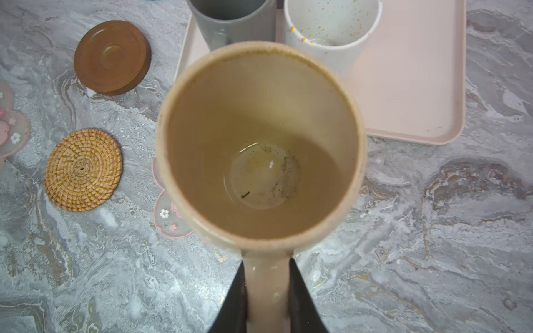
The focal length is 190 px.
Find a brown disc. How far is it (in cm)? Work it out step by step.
Position in the image: (113, 52)
Edge pixels: (85, 85), (139, 31)
Apparent span = √((139 − 85)² + (85 − 31)²) = 76 px
Actual span ≈ 10.8 cm
Depth = focal length × actual span / apparent span = 190 × 10.8 / 76 = 27.0 cm
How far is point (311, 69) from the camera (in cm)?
7.9
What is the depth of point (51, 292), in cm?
23.9
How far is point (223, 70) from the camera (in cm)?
8.0
